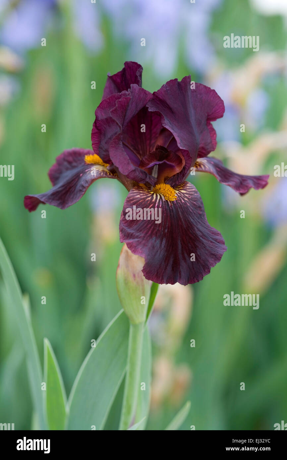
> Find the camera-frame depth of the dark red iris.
362 mm
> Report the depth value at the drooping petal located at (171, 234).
333 mm
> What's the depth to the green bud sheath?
347 mm
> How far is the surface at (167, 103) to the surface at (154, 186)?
44 mm
